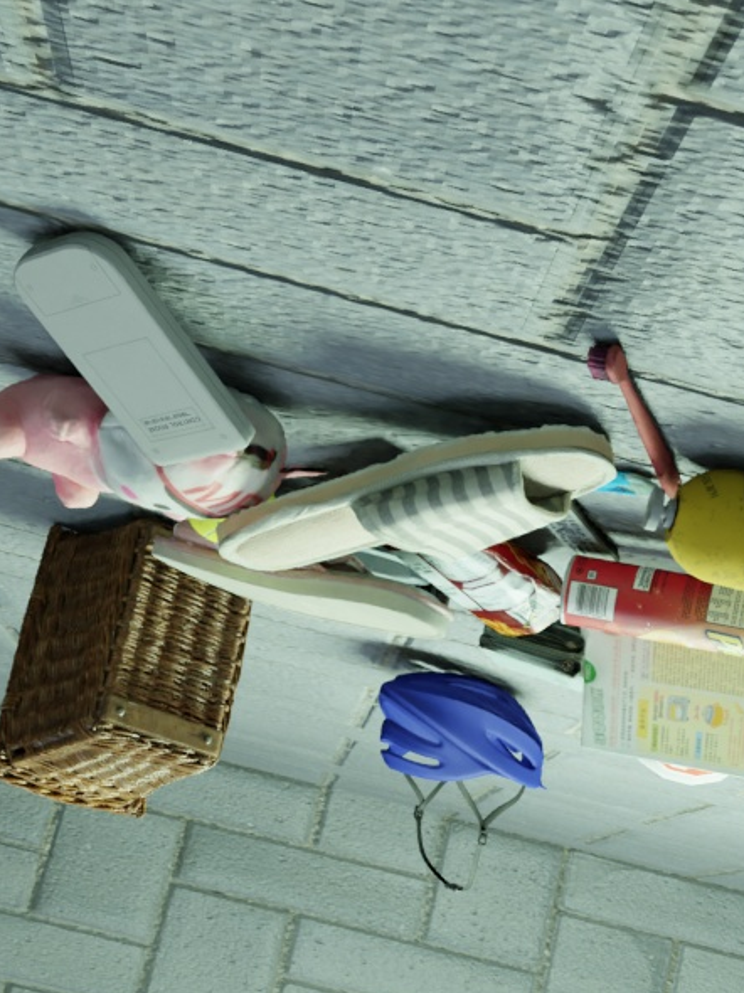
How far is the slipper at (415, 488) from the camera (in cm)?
96.1
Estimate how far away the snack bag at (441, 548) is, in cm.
112.1
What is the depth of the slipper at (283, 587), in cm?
117.3
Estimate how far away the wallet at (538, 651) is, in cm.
138.3
